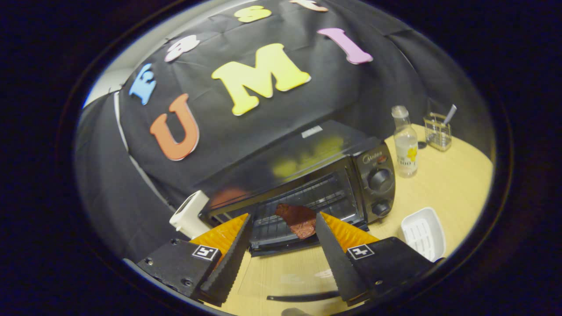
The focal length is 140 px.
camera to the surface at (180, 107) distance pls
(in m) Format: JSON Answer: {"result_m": 0.501}
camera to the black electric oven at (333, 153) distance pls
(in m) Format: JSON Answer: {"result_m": 0.179}
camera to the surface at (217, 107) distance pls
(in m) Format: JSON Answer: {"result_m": 0.518}
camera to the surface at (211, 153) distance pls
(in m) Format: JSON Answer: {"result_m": 0.584}
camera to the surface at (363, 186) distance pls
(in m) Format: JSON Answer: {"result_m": 0.172}
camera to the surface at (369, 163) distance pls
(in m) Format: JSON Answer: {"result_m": 0.156}
